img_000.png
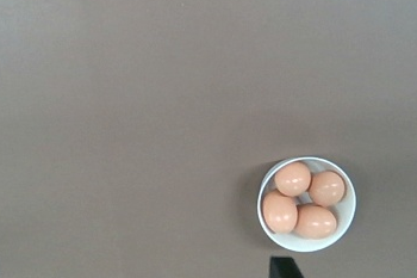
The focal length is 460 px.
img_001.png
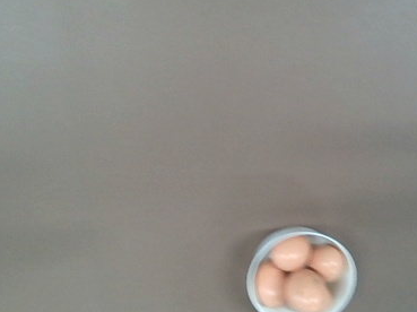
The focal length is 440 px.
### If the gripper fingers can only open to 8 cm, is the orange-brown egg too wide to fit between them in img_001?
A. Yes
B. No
B.

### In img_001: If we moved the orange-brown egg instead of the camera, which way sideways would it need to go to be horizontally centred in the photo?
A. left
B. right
A.

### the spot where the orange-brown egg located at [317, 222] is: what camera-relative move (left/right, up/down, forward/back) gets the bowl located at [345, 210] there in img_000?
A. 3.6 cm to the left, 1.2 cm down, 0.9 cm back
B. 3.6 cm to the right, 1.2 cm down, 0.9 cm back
A.

